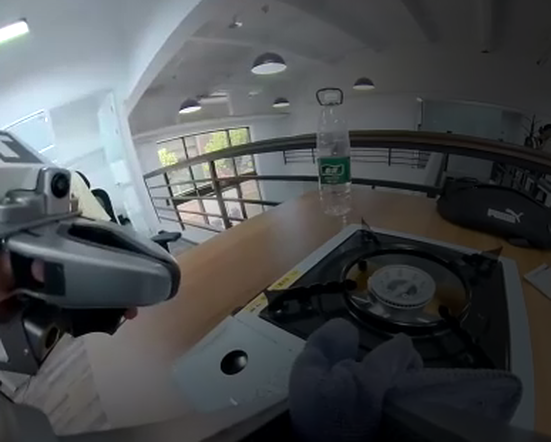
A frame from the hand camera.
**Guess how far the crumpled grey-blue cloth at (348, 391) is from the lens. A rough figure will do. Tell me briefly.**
57 mm.

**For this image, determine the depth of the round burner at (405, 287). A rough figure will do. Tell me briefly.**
Approximately 184 mm.

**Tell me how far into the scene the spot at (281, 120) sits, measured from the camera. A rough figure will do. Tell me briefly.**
6846 mm from the camera.

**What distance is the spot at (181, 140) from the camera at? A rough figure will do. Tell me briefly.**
5658 mm or so.

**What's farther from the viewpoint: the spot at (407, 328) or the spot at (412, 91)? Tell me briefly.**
It would be the spot at (412, 91).

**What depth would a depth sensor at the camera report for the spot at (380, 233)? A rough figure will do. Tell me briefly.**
Maybe 294 mm.

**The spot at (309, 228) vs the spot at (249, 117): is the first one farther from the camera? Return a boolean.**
False

